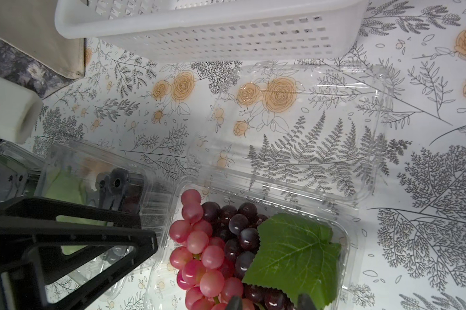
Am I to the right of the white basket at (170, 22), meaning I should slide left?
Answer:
Yes
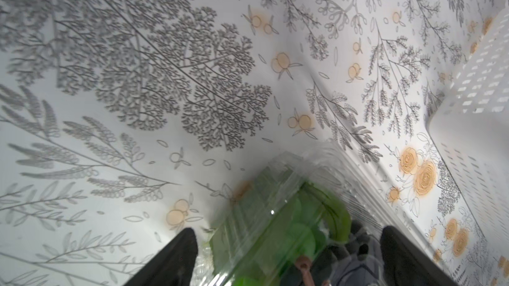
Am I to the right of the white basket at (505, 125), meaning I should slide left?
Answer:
No
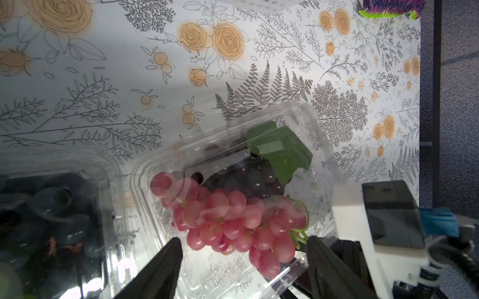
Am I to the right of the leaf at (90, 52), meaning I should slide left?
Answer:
Yes
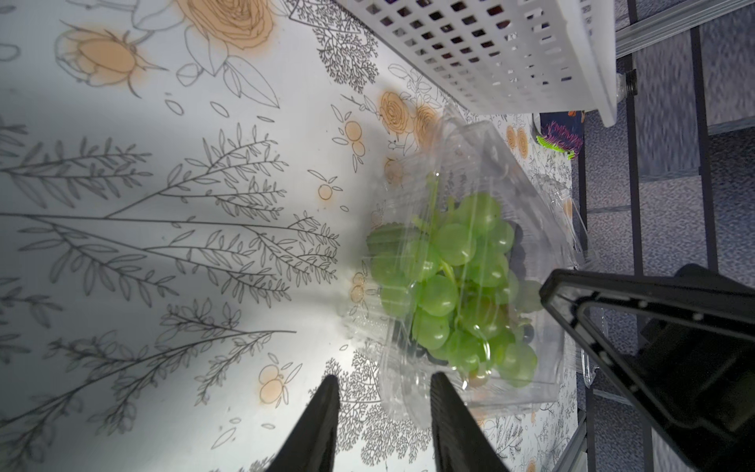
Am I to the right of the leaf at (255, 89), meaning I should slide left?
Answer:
Yes
